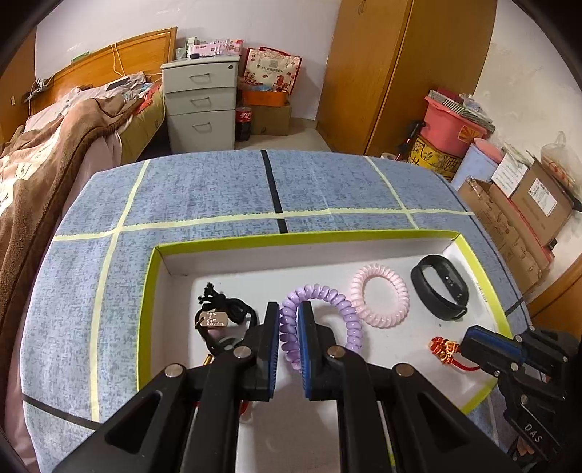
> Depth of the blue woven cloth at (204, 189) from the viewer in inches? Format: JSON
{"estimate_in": 8.4}
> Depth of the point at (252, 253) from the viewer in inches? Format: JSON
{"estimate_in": 5.9}
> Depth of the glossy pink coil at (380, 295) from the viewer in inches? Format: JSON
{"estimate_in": 6.4}
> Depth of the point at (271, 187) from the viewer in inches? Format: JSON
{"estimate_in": 8.9}
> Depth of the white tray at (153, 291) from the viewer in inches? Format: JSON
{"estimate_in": 4.6}
